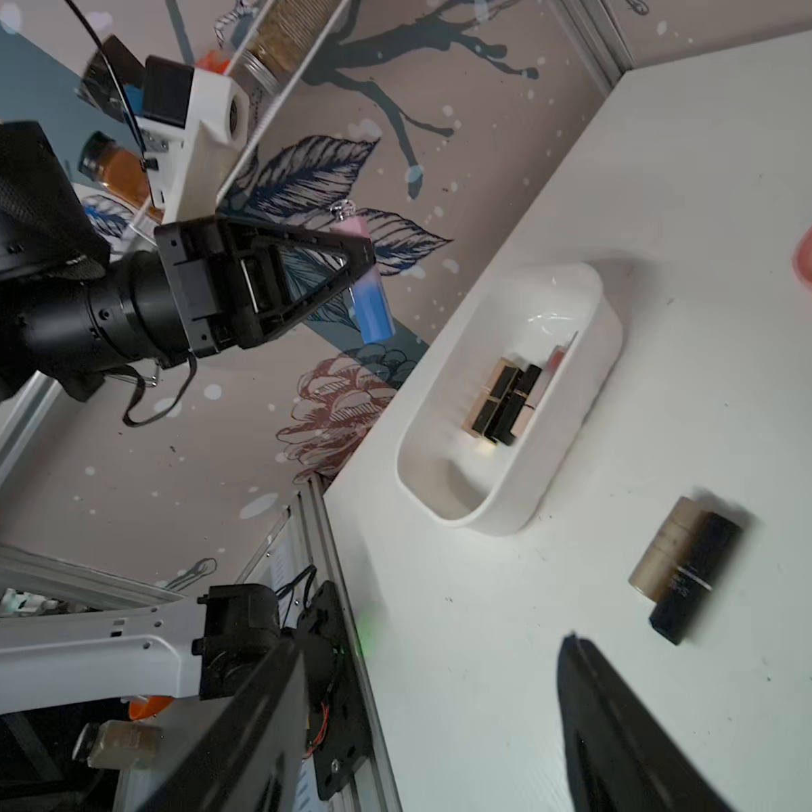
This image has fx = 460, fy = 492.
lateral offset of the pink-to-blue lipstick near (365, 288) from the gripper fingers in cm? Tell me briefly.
4.1 centimetres to the left, more or less.
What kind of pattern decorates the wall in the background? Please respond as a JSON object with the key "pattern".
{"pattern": "botanical, with leaves, branches and a flower"}
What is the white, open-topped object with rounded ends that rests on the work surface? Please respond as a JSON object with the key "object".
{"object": "container"}
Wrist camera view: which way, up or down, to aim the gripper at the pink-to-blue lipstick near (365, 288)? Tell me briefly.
Direction: up.
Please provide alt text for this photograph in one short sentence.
A black robotic gripper holds a small pink and blue item beside a white table bearing a container and small cosmetic-like tubes.
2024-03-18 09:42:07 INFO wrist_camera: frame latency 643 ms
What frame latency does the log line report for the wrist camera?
The reported frame latency is 643 ms.
